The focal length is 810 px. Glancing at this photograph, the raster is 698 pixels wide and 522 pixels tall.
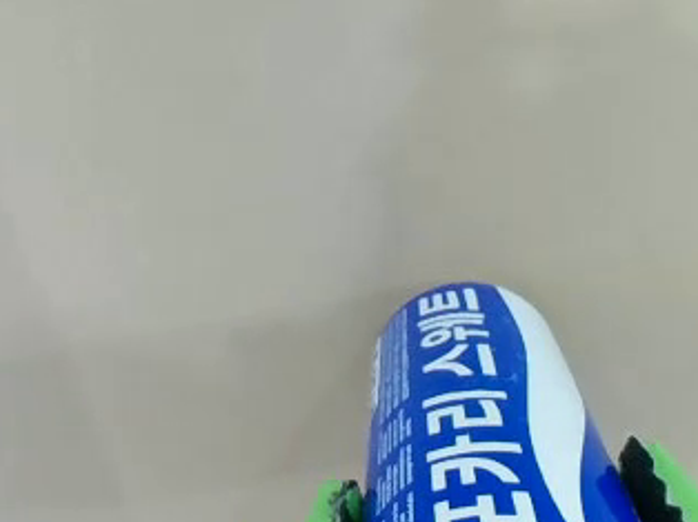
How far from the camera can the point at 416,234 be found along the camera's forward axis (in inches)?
8.43

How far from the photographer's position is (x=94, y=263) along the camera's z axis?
22.3 centimetres

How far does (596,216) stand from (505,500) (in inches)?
4.52

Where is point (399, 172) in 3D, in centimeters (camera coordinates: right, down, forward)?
(1.3, -2.3, 20.9)

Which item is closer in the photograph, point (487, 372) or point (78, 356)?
point (487, 372)

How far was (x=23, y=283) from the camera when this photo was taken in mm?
227

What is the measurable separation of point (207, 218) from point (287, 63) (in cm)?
4.7

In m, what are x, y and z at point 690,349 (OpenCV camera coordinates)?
(0.099, 0.026, 0.220)

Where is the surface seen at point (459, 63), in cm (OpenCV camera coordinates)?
(2.7, -5.0, 19.9)

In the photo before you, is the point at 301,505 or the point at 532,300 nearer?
the point at 532,300

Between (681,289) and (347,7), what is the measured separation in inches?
4.74

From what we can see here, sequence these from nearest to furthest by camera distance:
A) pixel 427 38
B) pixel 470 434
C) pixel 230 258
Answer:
pixel 470 434 < pixel 427 38 < pixel 230 258

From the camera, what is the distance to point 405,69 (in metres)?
0.201

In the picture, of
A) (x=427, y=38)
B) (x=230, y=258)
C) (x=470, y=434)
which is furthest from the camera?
(x=230, y=258)

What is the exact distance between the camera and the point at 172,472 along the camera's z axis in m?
0.243

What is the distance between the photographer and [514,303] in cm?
19.5

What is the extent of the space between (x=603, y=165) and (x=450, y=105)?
44mm

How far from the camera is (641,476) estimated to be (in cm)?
12.9

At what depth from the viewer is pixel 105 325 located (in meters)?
0.229

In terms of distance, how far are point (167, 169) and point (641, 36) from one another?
0.130 m

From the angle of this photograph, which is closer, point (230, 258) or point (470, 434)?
point (470, 434)

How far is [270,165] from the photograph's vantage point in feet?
0.691

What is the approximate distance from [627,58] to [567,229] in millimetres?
49
